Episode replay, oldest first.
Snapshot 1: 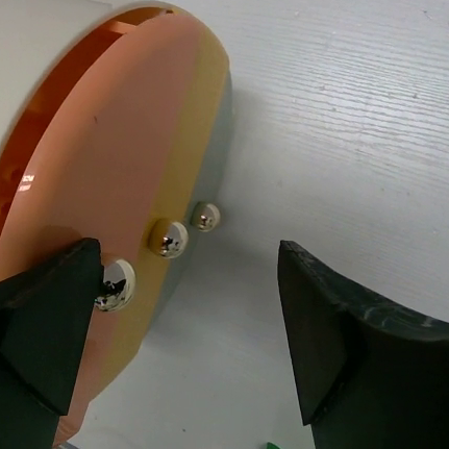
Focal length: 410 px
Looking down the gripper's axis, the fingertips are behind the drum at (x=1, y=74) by 1.1 in.
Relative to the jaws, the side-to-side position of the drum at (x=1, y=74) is 2.2 in left.
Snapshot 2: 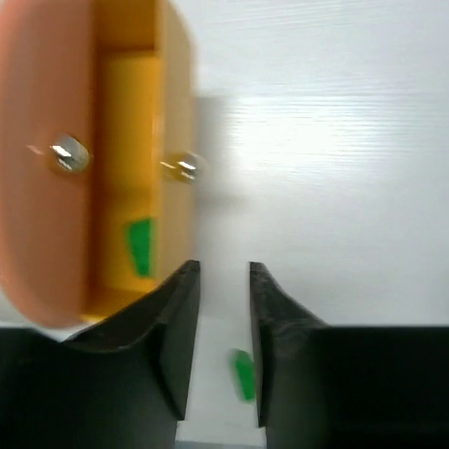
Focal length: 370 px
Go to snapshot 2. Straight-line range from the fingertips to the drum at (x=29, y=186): 4.4 in.
